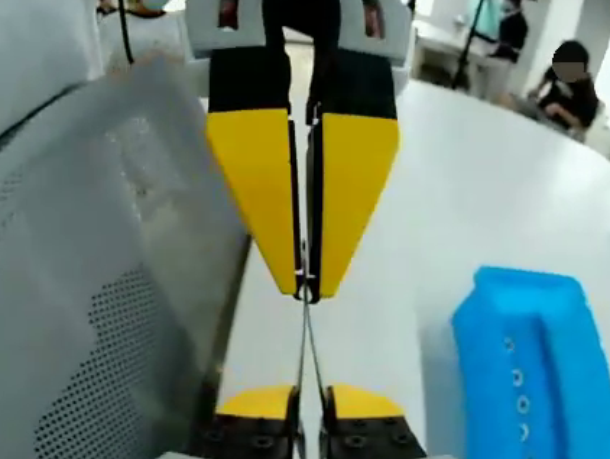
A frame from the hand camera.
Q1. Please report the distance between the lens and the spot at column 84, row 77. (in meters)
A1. 0.140 m

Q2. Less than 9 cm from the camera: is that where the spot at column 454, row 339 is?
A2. Nope

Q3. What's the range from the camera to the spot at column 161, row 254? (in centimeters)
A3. 19.6 cm

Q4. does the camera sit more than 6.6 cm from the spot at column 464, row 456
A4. Yep

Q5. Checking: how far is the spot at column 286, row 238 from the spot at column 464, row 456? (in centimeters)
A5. 19.3 cm

